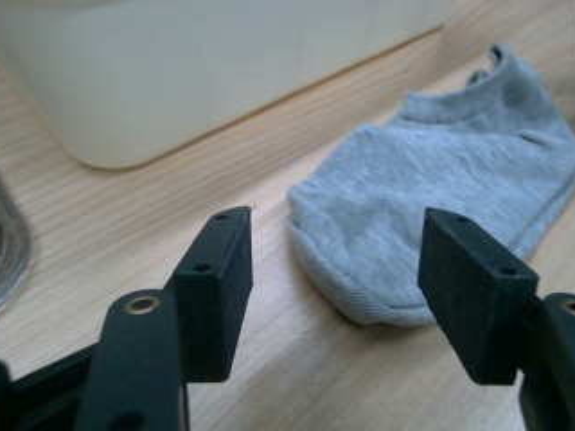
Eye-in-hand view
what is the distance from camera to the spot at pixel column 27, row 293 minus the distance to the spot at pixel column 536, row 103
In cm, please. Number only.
-4.5

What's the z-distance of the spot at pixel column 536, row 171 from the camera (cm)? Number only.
16.7

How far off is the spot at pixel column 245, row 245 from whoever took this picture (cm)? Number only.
9.6

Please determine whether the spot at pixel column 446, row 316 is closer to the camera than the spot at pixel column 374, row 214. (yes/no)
yes

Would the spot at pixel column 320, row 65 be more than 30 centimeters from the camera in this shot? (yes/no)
no

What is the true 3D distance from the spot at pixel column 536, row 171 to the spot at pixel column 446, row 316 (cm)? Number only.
11.9

